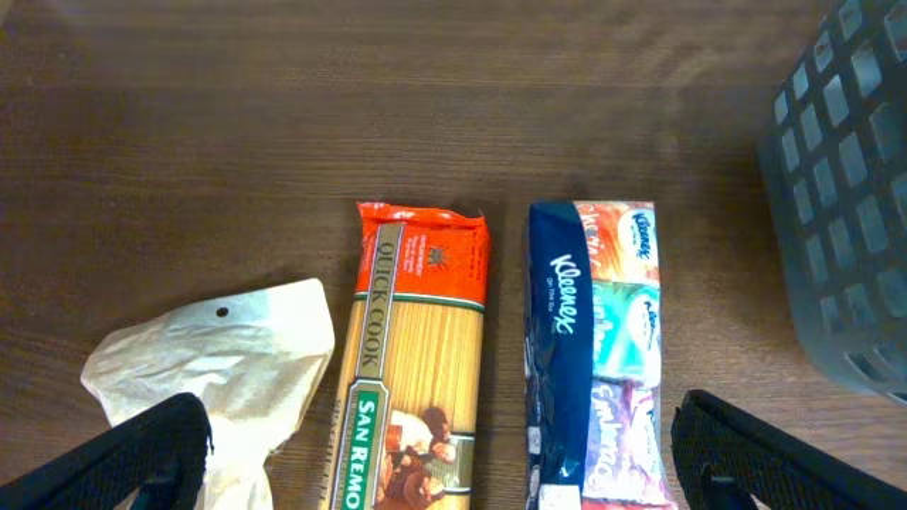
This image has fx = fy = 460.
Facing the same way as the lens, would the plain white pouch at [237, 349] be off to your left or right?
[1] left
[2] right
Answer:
[1]
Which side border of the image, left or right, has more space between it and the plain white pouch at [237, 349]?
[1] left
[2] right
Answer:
[2]
